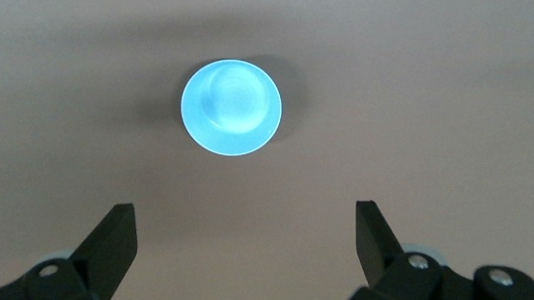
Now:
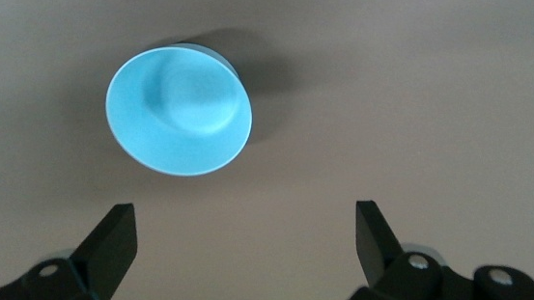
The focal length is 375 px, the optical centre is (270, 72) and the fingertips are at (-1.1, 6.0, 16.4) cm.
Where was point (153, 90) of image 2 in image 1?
[208, 96]
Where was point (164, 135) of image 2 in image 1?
[212, 129]
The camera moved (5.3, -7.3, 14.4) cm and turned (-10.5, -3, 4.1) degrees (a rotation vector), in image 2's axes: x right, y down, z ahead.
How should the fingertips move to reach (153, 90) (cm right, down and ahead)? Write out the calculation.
Match in image 1: (208, 96)
Lens distortion: small
Without the rotation = (208, 96) rotated by (10.5, 3, -4.1) degrees = (227, 31)
Disparity in x = 227 − 153 = 74 px
Pixels from centre = 227 − 270 = -43 px
Depth = (focal length × move right − pixels from centre × move ahead) / disparity = (375 × 5.3 − (-43) × 14.4) / 74 = (1987.5 − (-619.2)) / 74 = 2606.7 / 74 = 35.2 cm
Right of the camera = (x − centre x) × depth / focal length = (153 − 270) × 35.2 / 375 = -11.0 cm
Down from the camera = (y − centre y) × depth / focal length = (90 − 72) × 35.2 / 375 = 1.7 cm
Offset = (right, down, depth) − fingertips = (-11.0, 1.7, 35.2) − (-1.1, 6.0, 16.4) = (-9.9, -4.3, 18.8) cm
If I closed now, would that point be between the fingertips? no
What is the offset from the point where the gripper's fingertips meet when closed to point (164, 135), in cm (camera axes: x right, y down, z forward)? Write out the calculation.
Match in image 1: (212, 129)
Lens distortion: small
Without the rotation = (212, 129) rotated by (10.5, 3, -4.1) degrees = (234, 63)
Disparity in y = 63 − 135 = -72 px
Pixels from centre = 63 − 72 = -9 px
Depth = (focal length × move down − pixels from centre × move ahead) / disparity = (375 × (-7.3) − (-9) × 14.4) / (-72) = (-2737.5 − (-129.6)) / (-72) = -2607.9 / (-72) = 36.2 cm
Right of the camera = (x − centre x) × depth / focal length = (164 − 270) × 36.2 / 375 = -10.2 cm
Down from the camera = (y − centre y) × depth / focal length = (135 − 72) × 36.2 / 375 = 6.1 cm
Offset = (right, down, depth) − fingertips = (-10.2, 6.1, 36.2) − (-1.1, 6.0, 16.4) = (-9.1, 0.1, 19.8) cm
If I closed now, would that point be between the fingertips? no
